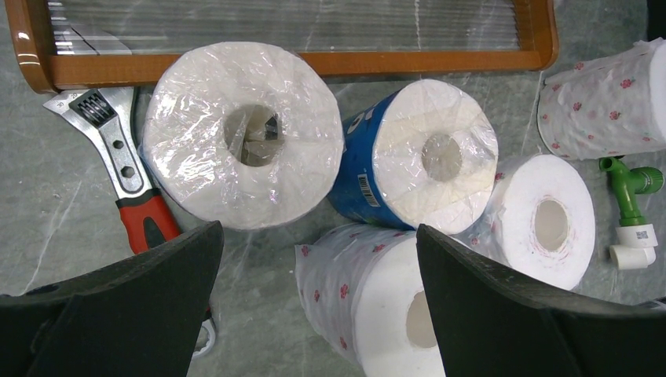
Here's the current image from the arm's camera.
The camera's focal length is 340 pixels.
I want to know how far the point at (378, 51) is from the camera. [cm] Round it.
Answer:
34 cm
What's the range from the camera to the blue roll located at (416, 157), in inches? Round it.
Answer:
9 in
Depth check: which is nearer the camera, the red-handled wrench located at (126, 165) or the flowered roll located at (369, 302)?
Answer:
the flowered roll
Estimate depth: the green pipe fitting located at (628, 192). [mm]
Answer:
452 mm
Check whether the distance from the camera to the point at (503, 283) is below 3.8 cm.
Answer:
no
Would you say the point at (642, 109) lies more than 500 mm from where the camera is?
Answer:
no
